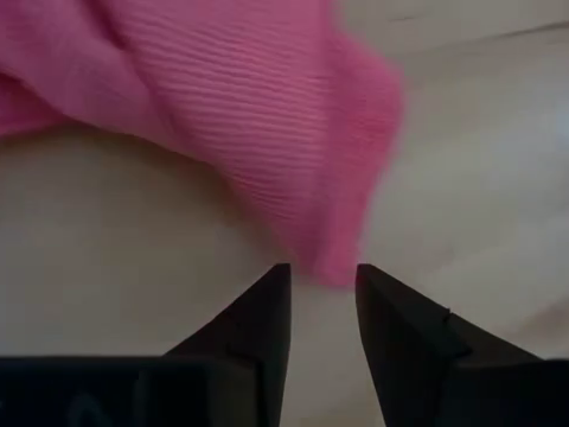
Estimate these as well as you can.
The surface at (274, 255) appears at a camera distance of 5.7 in.
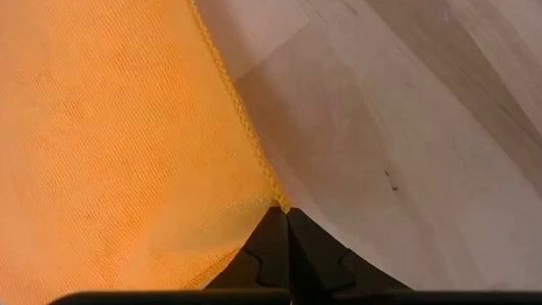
The surface at (250, 278) appears at a camera distance of 2.4 in.
